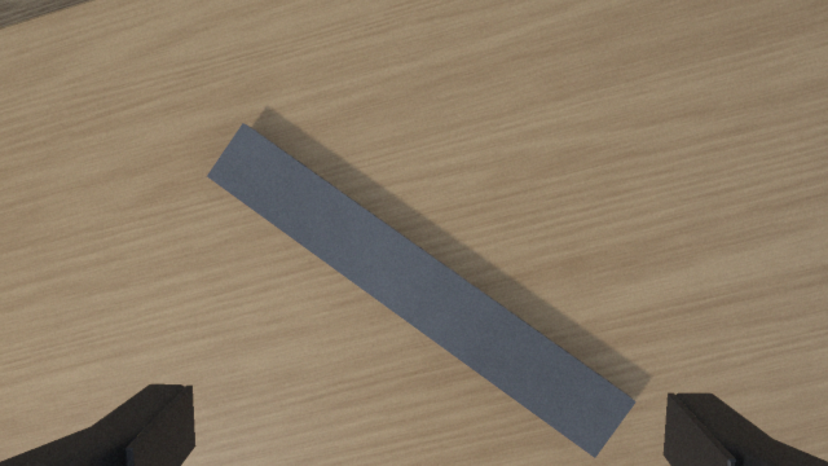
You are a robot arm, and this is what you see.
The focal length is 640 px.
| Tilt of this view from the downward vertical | 6 degrees |
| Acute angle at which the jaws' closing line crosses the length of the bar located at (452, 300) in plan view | 35 degrees |
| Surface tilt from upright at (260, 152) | 90 degrees |
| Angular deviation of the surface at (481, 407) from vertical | 90 degrees |
